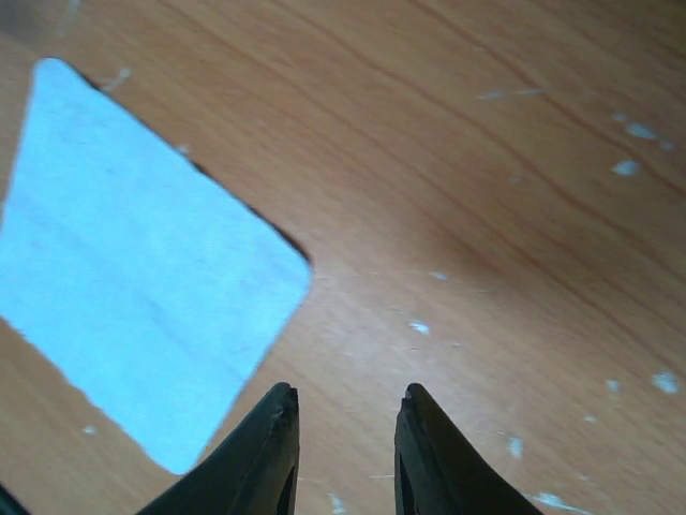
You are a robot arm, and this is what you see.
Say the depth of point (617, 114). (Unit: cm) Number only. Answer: 10.2
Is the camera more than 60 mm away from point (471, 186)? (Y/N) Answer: Y.
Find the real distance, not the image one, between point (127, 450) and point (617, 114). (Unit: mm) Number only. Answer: 239
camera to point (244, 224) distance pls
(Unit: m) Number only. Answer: 0.148
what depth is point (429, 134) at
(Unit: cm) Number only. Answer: 11.9
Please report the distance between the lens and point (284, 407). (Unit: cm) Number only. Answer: 7.6
